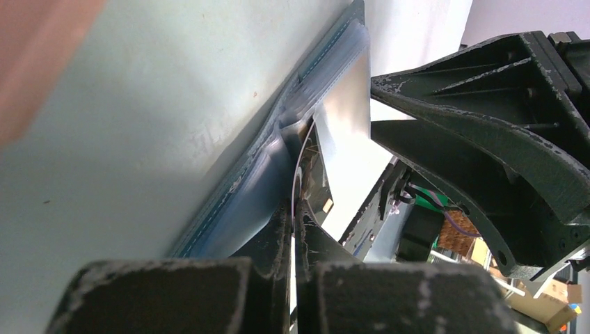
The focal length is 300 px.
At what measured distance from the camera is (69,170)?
6.9 centimetres

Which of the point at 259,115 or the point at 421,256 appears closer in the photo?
the point at 259,115

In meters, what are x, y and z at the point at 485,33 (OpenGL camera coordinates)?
(0.357, 0.253, -0.558)

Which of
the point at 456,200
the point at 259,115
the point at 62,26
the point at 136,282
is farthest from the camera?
the point at 456,200

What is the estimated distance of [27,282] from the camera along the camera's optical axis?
0.070 m

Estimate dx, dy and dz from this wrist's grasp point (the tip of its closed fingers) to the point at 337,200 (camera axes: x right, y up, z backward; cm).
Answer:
(3.4, -0.8, -9.1)

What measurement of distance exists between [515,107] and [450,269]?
0.483 ft

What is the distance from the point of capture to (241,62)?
10.2 cm

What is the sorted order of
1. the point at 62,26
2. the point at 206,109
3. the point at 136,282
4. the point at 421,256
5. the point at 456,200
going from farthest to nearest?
the point at 421,256, the point at 456,200, the point at 206,109, the point at 62,26, the point at 136,282

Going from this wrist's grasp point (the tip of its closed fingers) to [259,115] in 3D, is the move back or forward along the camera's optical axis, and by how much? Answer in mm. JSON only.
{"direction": "back", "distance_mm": 29}

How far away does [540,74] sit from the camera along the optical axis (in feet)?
0.433

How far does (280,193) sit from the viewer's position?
0.443ft

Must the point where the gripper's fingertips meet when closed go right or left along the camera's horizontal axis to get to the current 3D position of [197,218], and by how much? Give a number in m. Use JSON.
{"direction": "left", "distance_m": 0.034}

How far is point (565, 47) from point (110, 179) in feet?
0.639

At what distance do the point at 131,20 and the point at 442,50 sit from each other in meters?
0.435

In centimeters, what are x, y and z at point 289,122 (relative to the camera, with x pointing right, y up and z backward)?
(-0.3, 1.9, -12.3)

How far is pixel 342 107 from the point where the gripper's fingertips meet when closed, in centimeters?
5.6

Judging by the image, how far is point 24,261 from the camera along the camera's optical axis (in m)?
0.068

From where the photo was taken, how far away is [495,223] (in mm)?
155

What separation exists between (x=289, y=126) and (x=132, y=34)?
0.065 m

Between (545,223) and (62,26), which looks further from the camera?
(545,223)

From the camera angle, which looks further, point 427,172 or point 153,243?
point 427,172

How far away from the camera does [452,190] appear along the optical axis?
173 mm

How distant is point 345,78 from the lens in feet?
0.460

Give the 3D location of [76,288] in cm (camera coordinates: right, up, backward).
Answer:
(-2.4, -1.3, -3.3)

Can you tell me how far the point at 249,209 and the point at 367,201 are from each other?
24.2 cm

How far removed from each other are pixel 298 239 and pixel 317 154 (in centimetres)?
6.8
